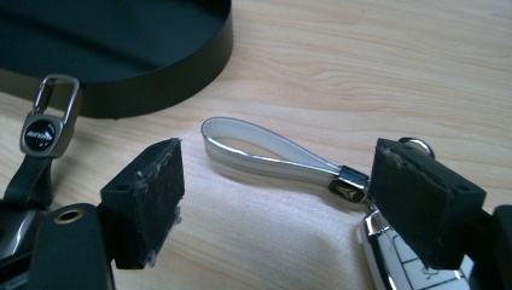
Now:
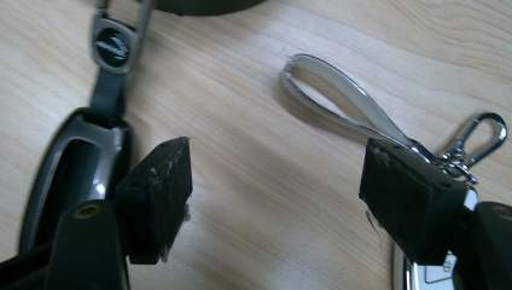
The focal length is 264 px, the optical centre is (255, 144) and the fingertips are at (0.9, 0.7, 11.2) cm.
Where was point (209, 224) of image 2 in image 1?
out of view
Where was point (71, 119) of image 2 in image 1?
out of view
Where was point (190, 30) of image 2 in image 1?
[124, 128]
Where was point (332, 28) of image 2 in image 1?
[246, 106]
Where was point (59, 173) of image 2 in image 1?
out of view
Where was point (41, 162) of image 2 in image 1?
out of view
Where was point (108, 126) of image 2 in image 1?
[21, 209]
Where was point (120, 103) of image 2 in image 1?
[40, 188]
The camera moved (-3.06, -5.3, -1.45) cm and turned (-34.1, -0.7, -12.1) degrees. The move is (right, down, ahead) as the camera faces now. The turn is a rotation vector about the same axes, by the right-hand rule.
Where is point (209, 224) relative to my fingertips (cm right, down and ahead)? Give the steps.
Match in image 1: out of view, so can't triangulate
Depth: about 13.9 cm
Right of the camera = (x - centre x) * depth / focal length = (209 - 255) * 13.9 / 264 = -2.4 cm
Down from the camera = (y - centre y) * depth / focal length = (224 - 144) * 13.9 / 264 = 4.2 cm
Offset = (right, down, depth) - fingertips = (-2.4, 4.2, 13.9) - (0.9, 0.7, 11.2) = (-3.3, 3.5, 2.7) cm
Between the fingers? no
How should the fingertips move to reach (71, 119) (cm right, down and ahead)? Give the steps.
Match in image 1: out of view, so can't triangulate
Depth: about 11.9 cm
Right of the camera = (x - centre x) * depth / focal length = (71 - 255) * 11.9 / 264 = -8.3 cm
Down from the camera = (y - centre y) * depth / focal length = (119 - 144) * 11.9 / 264 = -1.1 cm
Offset = (right, down, depth) - fingertips = (-8.3, -1.1, 11.9) - (0.9, 0.7, 11.2) = (-9.2, -1.8, 0.7) cm
Between the fingers? no
